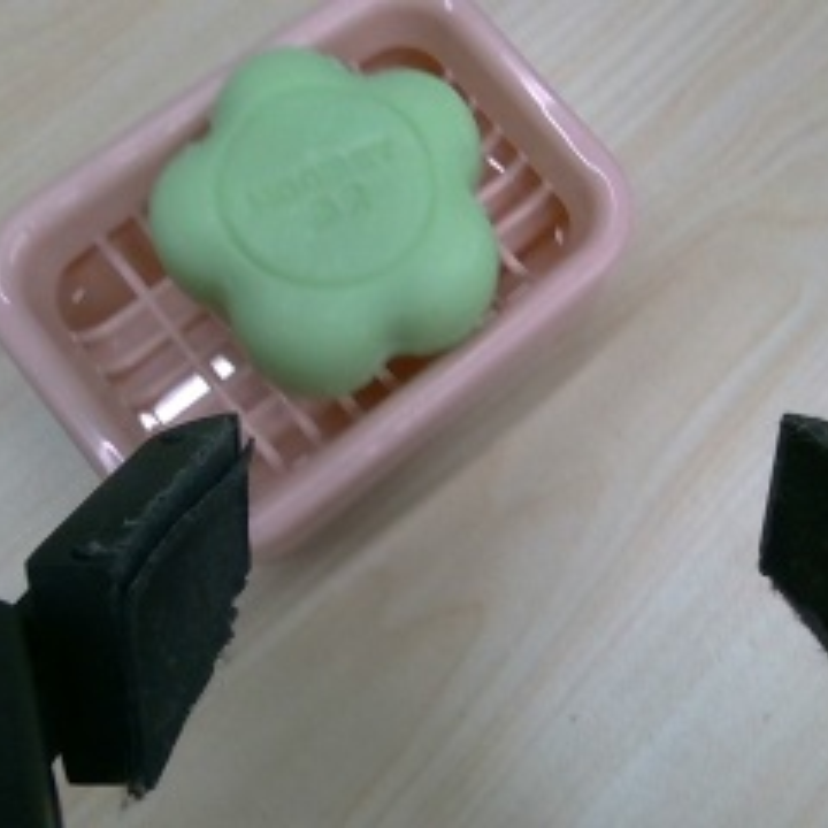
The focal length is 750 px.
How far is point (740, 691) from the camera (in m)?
0.172
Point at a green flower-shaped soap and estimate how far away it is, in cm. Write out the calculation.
Location: (322, 232)
Opposite edges: (224, 89), (458, 342)
Size in the image = sqrt((458 - 224)**2 + (342 - 89)**2) = 345 px
Actual size ~ 6.4 cm
Distance from the camera = focal length * actual size / size in the image = 750 * 6.4 / 345 = 13.9 cm
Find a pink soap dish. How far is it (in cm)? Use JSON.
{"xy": [129, 357], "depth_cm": 15.9}
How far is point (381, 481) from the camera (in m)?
0.175
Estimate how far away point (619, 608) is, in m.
0.173
